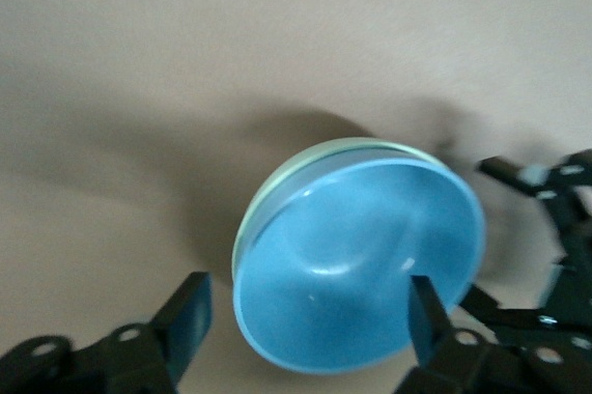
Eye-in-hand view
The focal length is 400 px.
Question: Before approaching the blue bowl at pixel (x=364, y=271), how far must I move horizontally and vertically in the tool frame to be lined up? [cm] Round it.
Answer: 3 centimetres right, then 2 centimetres down

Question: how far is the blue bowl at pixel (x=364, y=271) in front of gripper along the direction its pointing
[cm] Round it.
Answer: roughly 9 centimetres

